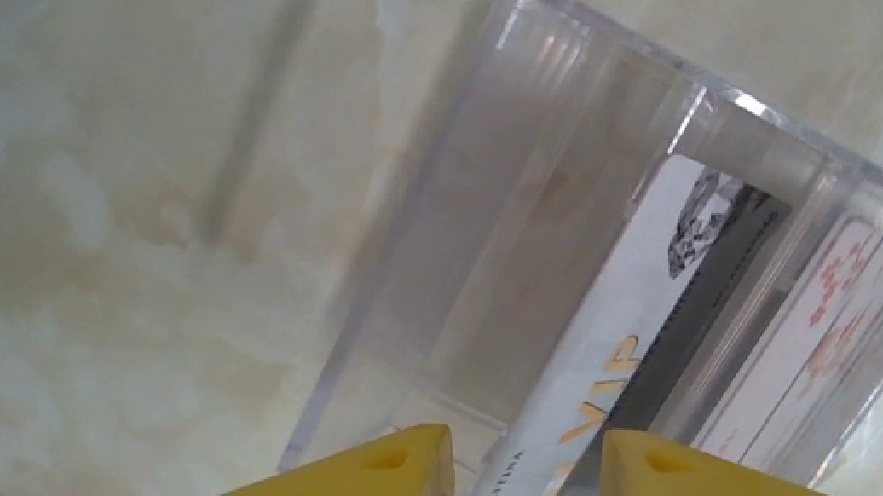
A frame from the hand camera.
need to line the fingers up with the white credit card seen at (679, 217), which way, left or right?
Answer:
Right.
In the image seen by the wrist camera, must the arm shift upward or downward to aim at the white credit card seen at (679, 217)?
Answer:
Up.
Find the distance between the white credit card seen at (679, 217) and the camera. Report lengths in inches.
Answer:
4.6 inches.
